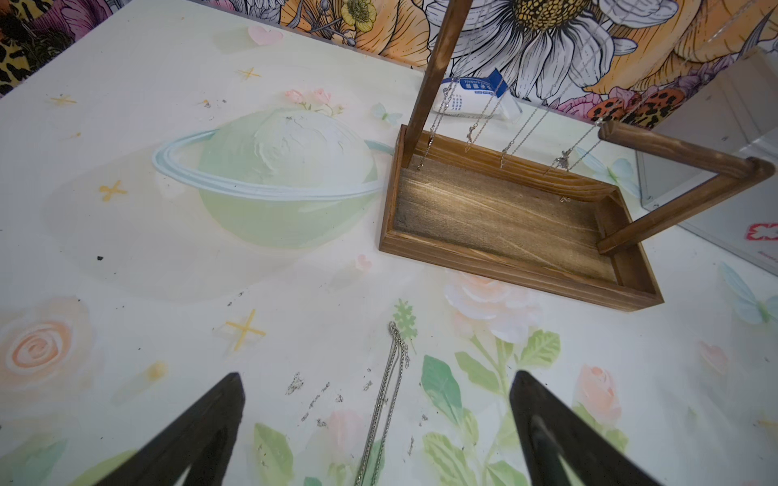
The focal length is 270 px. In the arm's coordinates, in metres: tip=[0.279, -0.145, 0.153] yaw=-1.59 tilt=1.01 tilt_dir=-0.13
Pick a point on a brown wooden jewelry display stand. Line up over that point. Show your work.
Brown wooden jewelry display stand: pixel (479, 218)
Going straight down, the gripper lands at: (348, 398)
Gap right in the image ≈ 0.150 m
Gap up in the image ≈ 0.182 m
Image right, in the arm's axes = (cos(yaw), sin(yaw)) = (cos(-1.59), sin(-1.59)) = (-0.019, -1.000)
Image up, in the arm's axes = (-sin(yaw), cos(yaw)) = (1.000, -0.019)
Move = gap right × image right + gap up × image up = 0.150 × (-0.019, -1.000) + 0.182 × (1.000, -0.019) = (0.179, -0.153) m
New position = tip + move = (0.279, -0.145) + (0.179, -0.153) = (0.458, -0.298) m
Distance to move = √(0.179² + (-0.153)²) = 0.235 m
Lined up before moving (within 0.02 m)? 0.235 ≥ 0.02, so no
